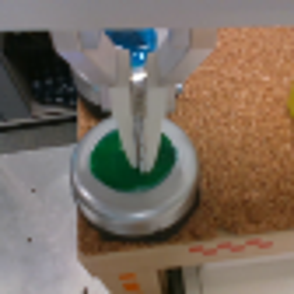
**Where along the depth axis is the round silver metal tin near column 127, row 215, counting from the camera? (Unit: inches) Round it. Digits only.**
7

